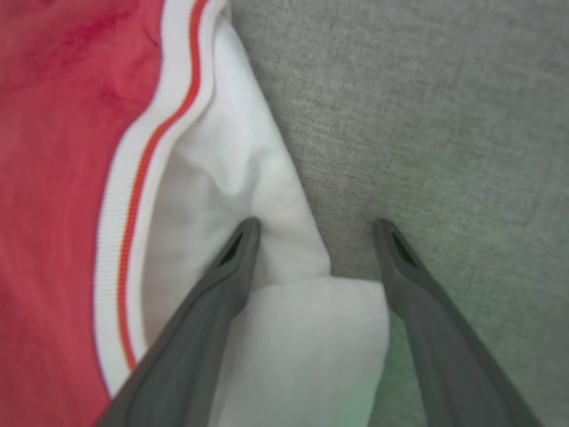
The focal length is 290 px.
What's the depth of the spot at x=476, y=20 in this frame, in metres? 0.076 metres
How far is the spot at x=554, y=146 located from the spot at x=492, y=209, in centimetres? 2.6 centimetres
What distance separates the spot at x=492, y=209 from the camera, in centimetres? 8.3 centimetres
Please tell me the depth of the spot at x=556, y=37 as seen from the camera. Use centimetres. 7.3 centimetres
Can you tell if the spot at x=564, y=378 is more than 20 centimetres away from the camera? no
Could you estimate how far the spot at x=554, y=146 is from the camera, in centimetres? 7.7 centimetres
